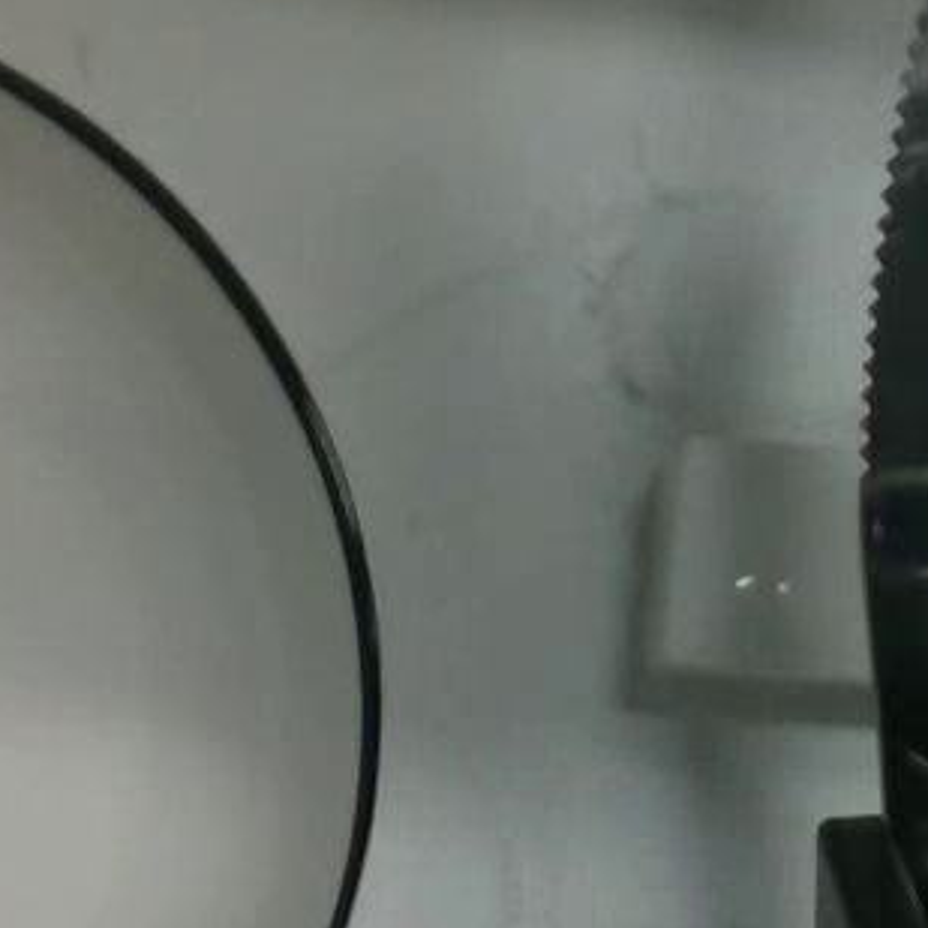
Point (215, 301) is 1.7 centimetres above the table.
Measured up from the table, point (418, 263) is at 0.0 centimetres.
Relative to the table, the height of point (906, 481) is 7.2 centimetres.
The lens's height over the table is 24.5 centimetres.
